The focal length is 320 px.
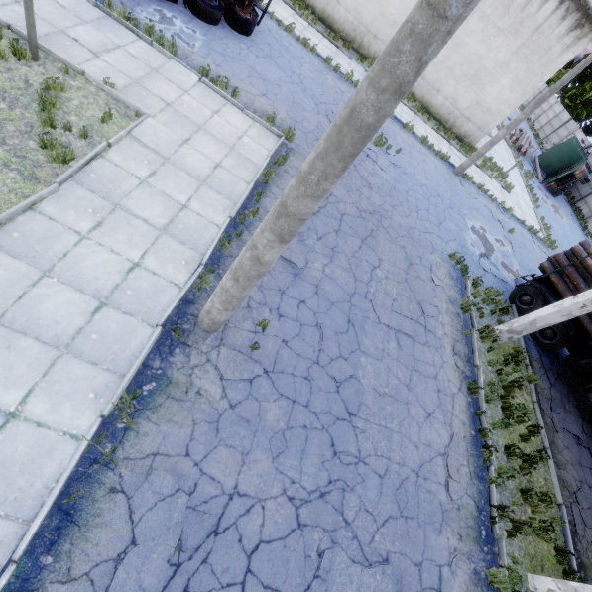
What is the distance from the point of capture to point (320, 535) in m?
5.72

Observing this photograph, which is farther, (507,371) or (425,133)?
(425,133)

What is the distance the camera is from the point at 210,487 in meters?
5.23

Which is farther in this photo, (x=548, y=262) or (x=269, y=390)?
(x=548, y=262)

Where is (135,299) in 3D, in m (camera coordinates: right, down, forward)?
(-2.99, 0.06, 5.96)

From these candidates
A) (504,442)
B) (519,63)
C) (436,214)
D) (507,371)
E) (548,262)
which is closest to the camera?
(504,442)

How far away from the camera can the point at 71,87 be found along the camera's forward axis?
7.44m

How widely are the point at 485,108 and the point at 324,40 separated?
1111 centimetres

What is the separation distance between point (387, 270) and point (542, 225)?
18.9 m

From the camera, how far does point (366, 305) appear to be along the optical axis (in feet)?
29.8

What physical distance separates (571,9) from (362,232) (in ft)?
59.6

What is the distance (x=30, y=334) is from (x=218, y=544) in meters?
4.31

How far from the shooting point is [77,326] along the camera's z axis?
5.31 meters

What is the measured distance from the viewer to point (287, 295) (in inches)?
308

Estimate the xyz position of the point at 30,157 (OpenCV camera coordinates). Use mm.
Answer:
(-5179, -2718, 6196)

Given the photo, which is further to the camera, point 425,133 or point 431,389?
point 425,133

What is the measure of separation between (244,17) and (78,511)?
641 inches

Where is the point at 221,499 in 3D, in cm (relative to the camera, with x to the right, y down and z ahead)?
(-119, 327, 523)

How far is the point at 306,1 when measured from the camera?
59.8ft

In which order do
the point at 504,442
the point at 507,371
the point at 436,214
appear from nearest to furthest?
1. the point at 504,442
2. the point at 507,371
3. the point at 436,214

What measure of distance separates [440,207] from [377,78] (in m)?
14.2

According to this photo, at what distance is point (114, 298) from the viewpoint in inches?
228

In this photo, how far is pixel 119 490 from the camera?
4.66m
